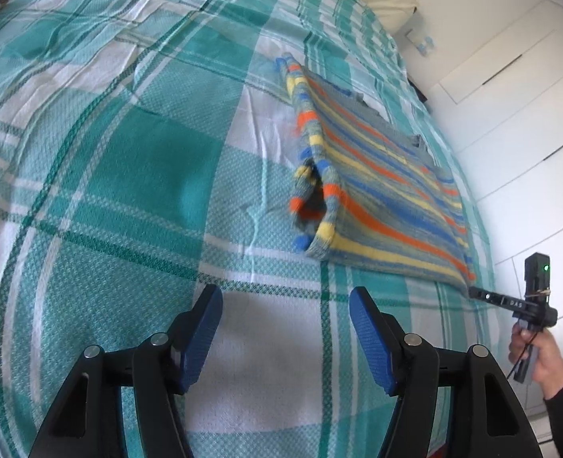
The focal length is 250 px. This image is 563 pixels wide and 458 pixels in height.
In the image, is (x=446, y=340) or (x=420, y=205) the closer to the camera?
(x=446, y=340)

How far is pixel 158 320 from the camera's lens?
9.1 centimetres

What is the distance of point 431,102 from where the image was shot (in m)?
1.52

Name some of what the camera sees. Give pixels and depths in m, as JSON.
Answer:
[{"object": "small striped garment", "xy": [383, 185], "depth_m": 0.231}]

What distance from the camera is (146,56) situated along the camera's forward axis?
14.3 centimetres

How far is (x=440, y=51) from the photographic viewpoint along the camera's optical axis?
4.110 feet

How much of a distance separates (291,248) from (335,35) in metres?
0.80

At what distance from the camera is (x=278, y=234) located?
14.8cm

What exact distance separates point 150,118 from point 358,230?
161 millimetres

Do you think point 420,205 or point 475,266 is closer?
point 420,205

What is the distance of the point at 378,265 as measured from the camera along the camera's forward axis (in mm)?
175

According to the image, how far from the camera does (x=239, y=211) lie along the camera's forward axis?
14.0 centimetres

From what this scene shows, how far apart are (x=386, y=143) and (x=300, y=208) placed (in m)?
0.21

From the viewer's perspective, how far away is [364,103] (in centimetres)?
32.5

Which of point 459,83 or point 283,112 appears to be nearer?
point 283,112

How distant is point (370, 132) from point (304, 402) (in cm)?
29.5

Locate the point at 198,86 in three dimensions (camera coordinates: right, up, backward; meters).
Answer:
(-0.065, 0.111, -0.161)

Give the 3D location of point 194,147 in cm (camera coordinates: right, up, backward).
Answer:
(-5.4, 5.0, -13.9)
